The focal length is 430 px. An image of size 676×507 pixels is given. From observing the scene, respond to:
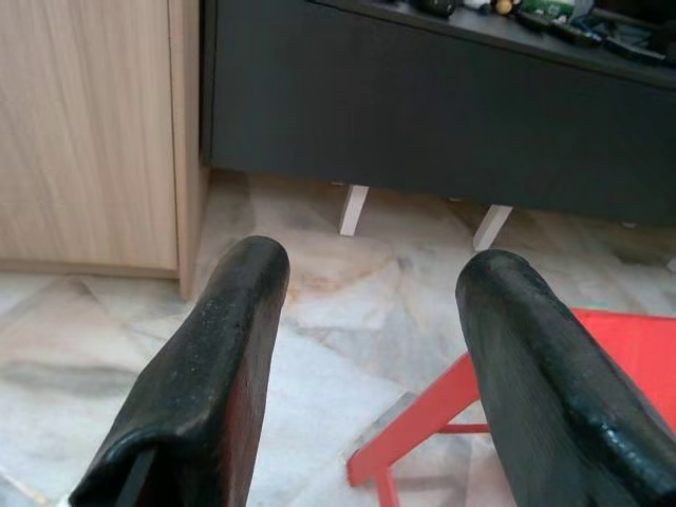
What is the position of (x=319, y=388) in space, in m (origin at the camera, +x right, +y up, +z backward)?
(-0.042, -0.246, -0.774)

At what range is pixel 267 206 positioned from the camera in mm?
1115

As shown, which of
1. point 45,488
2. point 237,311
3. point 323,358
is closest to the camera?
point 237,311

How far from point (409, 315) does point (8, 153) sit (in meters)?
0.76

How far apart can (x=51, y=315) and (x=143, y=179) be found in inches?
12.72

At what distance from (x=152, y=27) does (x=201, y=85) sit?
213mm

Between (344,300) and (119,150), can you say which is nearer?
(119,150)

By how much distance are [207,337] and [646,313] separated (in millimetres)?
1396

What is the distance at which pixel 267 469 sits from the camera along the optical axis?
649 millimetres

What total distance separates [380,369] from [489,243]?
53.8 cm

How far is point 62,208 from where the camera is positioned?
0.66 metres

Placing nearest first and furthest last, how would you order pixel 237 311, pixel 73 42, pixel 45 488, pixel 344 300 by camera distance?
pixel 237 311
pixel 73 42
pixel 45 488
pixel 344 300

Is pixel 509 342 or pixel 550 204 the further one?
pixel 550 204

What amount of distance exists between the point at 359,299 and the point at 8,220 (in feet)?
2.12

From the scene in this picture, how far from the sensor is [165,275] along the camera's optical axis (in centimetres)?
80.3

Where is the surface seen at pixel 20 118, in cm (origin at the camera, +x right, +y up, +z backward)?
(-42.3, 17.4, -56.0)

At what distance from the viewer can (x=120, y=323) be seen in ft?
2.52

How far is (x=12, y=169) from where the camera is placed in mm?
606

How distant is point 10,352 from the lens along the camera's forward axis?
0.68 m

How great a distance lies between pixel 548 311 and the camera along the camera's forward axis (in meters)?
0.08

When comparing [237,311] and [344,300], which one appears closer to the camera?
[237,311]

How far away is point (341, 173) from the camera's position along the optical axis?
2.876 ft

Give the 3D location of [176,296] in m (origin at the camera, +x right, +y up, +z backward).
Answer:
(-0.324, -0.087, -0.838)
